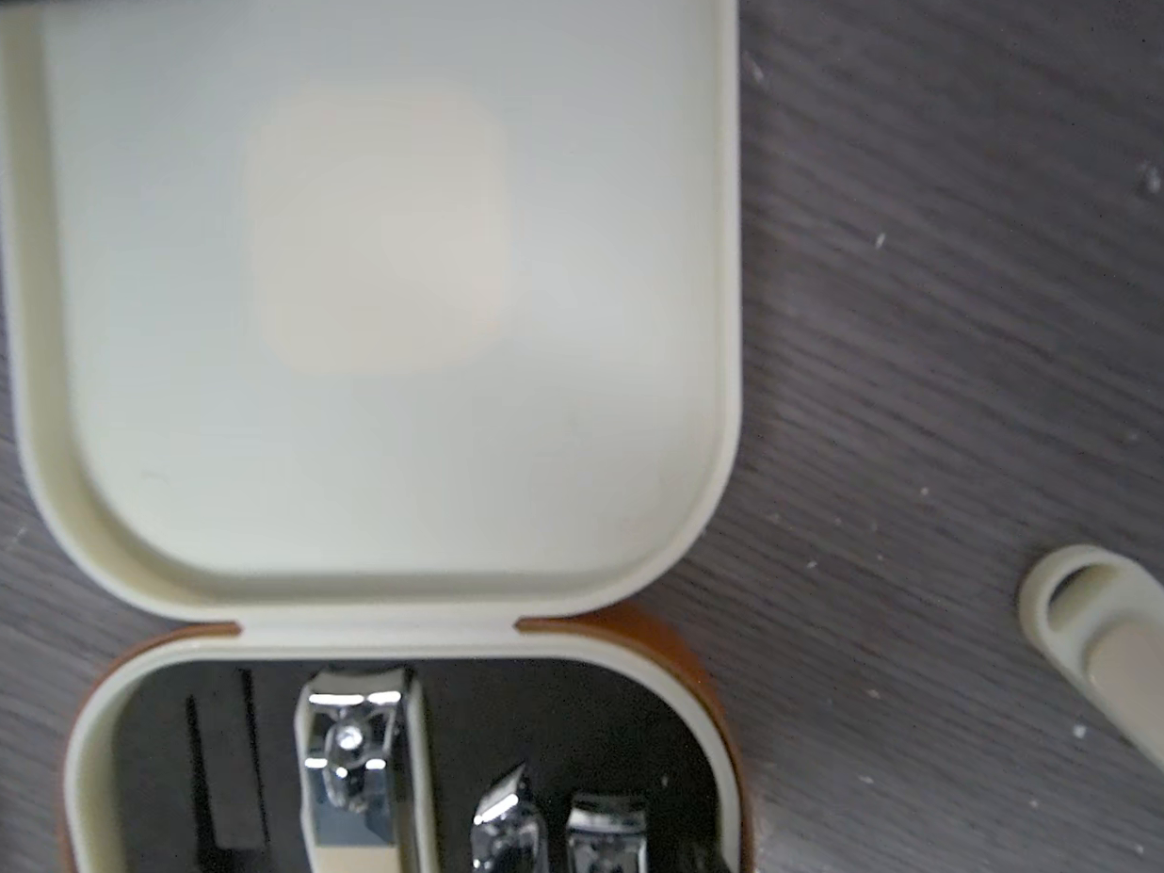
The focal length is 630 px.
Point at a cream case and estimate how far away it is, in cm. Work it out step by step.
Position in the image: (366, 182)
Opposite edges: (46, 520), (729, 468)
Size in pixels = sqrt((729 - 46)**2 + (520 - 468)**2) = 685 px
True size ~ 11.1 cm
Depth = focal length * true size / size in pixels = 630 * 11.1 / 685 = 10.2 cm
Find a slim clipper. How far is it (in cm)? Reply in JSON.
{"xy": [606, 829], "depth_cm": 9.3}
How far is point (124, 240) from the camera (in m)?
0.099
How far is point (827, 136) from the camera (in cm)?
9.5
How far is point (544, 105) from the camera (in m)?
0.094
